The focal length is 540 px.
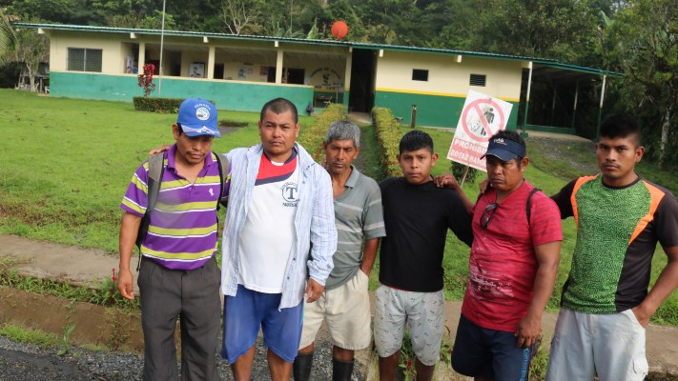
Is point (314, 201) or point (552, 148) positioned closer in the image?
point (314, 201)

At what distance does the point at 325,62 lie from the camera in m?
25.1

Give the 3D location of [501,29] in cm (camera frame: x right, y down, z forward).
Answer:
(859, -856, 2869)

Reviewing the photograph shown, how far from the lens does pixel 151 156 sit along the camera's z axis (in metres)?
2.86

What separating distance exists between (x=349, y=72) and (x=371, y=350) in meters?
18.6

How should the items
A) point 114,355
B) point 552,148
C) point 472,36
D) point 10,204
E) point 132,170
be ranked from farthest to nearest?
point 472,36 > point 552,148 > point 132,170 > point 10,204 > point 114,355

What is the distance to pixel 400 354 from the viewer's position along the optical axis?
367 cm

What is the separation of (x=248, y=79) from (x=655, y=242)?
2421 cm

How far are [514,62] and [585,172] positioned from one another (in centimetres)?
777

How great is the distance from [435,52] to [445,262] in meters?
15.5

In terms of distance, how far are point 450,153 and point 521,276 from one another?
2.71 m

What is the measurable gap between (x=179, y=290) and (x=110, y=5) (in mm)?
43430

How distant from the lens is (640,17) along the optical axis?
14.7 m

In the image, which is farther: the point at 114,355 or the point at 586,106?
the point at 586,106

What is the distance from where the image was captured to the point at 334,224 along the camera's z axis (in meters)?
2.98

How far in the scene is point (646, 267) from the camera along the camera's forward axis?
2.71m

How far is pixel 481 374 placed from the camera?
9.75 feet

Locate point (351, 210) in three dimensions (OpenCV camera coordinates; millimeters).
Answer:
(71, 118, 3105)

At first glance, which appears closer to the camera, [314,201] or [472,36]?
[314,201]

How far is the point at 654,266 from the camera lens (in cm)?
609

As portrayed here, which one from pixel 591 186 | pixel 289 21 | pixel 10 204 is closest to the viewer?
pixel 591 186

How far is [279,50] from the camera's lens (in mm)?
21750

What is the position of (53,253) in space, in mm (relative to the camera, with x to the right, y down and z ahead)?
(-2793, 621, 5305)
